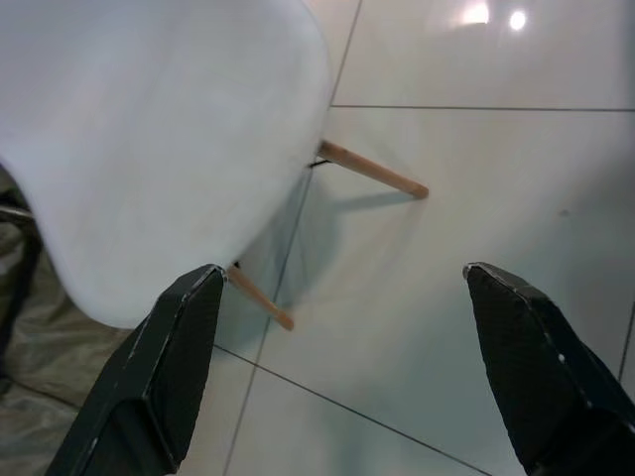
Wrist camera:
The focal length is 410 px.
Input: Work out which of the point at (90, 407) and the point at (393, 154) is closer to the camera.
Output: The point at (90, 407)
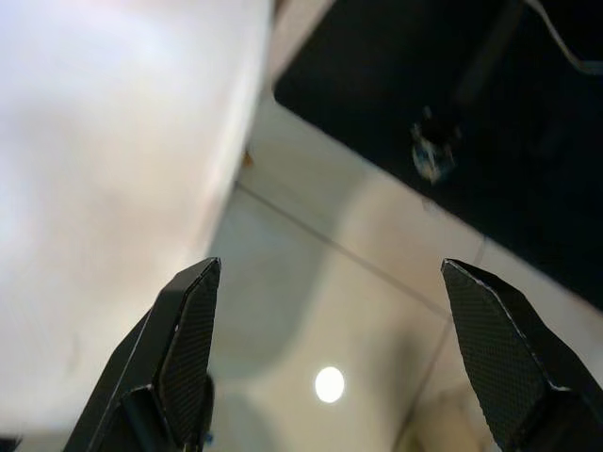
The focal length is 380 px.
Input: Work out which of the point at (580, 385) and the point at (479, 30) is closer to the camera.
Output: The point at (580, 385)
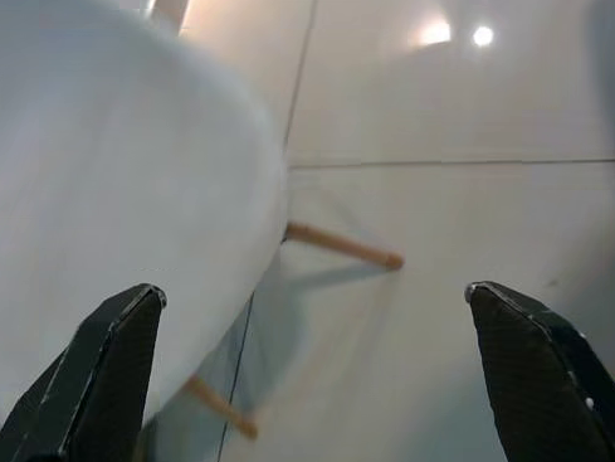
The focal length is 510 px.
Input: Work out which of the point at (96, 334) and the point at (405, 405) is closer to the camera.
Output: The point at (96, 334)
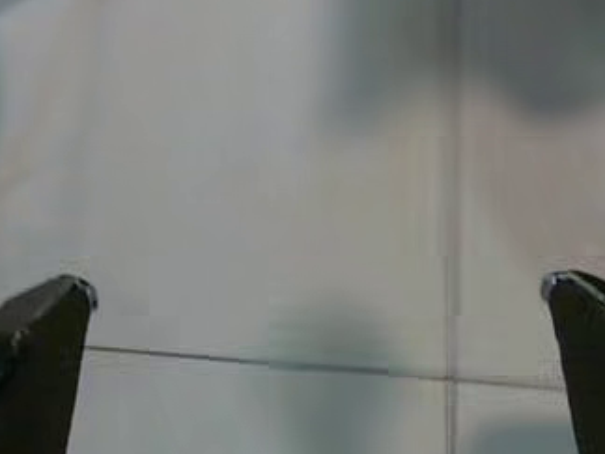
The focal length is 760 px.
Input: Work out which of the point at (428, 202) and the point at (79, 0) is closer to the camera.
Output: The point at (428, 202)
